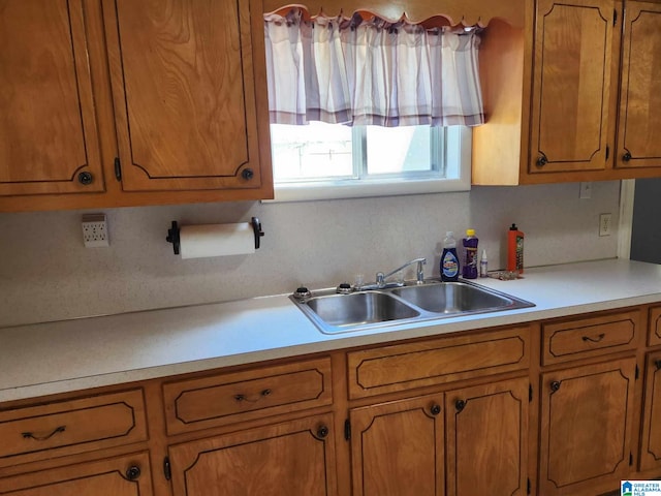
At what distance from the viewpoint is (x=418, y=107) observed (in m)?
1.92

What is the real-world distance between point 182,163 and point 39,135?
0.39 metres

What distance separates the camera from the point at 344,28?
1.78 m

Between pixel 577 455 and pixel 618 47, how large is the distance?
64.7 inches

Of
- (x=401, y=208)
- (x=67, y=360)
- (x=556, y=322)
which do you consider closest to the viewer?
(x=67, y=360)

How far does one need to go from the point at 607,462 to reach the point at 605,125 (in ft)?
4.49

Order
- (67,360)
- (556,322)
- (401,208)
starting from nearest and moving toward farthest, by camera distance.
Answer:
(67,360) < (556,322) < (401,208)

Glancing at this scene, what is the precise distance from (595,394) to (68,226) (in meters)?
2.07

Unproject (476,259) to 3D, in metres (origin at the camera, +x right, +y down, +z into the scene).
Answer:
(0.68, 0.06, 2.11)

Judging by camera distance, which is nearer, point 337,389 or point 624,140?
point 337,389

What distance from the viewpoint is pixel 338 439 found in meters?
1.47

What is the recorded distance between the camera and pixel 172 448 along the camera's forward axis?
1312mm

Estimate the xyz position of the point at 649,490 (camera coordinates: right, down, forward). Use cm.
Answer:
(133, 101, 190)

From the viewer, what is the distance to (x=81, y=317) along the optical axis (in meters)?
1.69

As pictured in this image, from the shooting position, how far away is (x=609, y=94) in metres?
1.87

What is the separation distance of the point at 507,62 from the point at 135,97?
142 centimetres

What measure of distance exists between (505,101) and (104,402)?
70.9 inches

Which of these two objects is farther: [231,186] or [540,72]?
[540,72]

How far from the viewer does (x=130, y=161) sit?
4.55 ft

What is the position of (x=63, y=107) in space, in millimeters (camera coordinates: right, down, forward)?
(-769, -403, 1308)

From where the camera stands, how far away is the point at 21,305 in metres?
1.62

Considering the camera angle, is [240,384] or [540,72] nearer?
[240,384]

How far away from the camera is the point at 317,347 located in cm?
139
